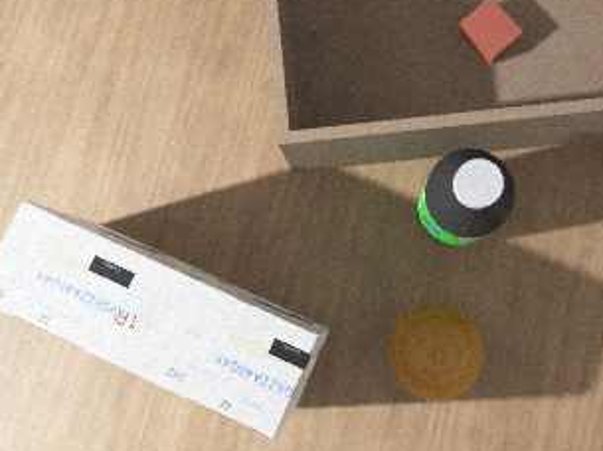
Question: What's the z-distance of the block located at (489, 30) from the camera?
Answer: approx. 66.1 centimeters

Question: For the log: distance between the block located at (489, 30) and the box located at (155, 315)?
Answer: approx. 34.2 centimeters

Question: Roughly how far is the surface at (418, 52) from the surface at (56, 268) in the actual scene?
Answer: approx. 33.4 centimeters

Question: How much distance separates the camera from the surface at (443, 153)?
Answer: approx. 66.6 centimeters

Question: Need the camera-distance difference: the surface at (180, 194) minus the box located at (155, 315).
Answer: approx. 16.6 centimeters

